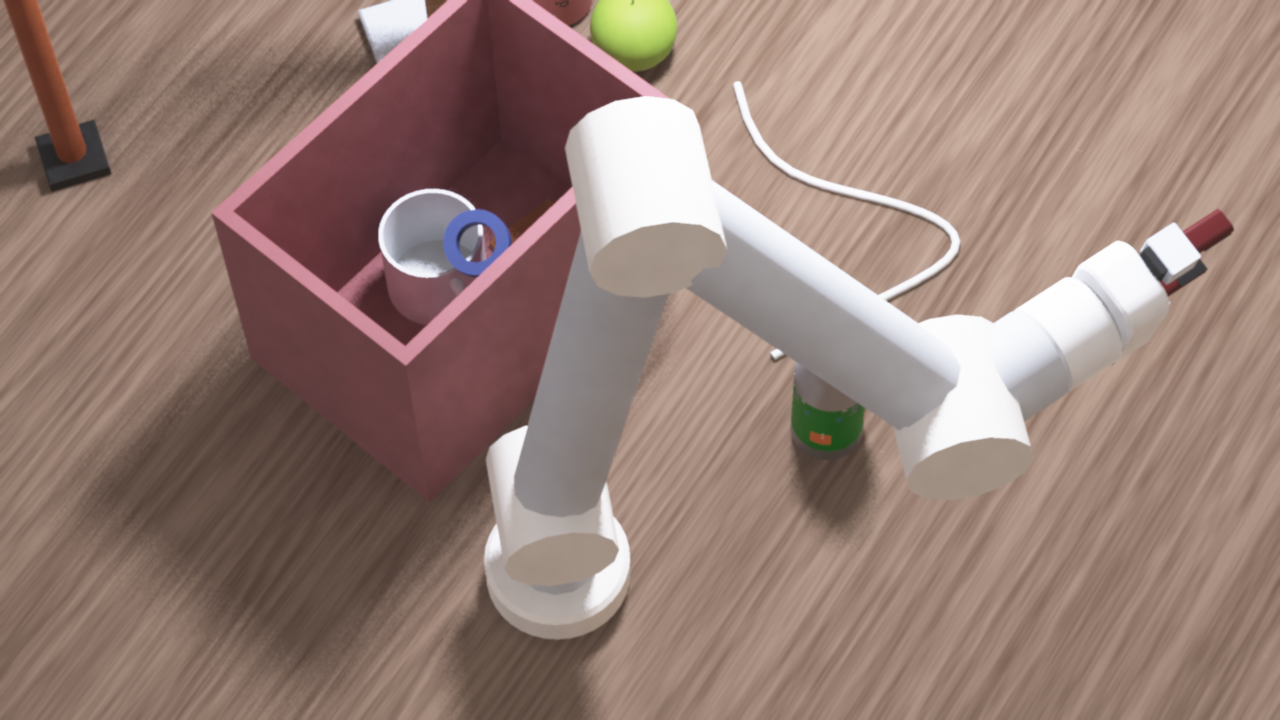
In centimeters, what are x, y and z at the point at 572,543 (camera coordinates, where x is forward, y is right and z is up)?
(203.8, -4.9, -13.3)

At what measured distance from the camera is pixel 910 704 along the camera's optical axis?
2131 mm

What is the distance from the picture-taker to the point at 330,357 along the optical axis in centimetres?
213.9

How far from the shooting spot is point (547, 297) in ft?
7.089

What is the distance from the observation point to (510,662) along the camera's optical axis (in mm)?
2152

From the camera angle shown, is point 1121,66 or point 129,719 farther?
point 1121,66

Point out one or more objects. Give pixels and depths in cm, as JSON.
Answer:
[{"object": "mug", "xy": [424, 254], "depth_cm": 232.6}]

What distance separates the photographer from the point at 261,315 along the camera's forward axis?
2187 millimetres

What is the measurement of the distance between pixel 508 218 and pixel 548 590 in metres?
0.362

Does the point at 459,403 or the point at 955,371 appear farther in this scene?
the point at 459,403

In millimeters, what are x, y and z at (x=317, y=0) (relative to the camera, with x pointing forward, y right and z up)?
(2464, -282, 314)

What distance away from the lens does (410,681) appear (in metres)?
2.146

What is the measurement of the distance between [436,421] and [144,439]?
269mm

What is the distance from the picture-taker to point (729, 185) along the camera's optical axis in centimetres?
236.3

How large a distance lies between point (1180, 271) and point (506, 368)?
568 mm

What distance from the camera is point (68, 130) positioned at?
2.328 metres

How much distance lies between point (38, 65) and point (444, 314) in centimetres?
43.8

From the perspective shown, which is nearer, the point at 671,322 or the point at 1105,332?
the point at 1105,332
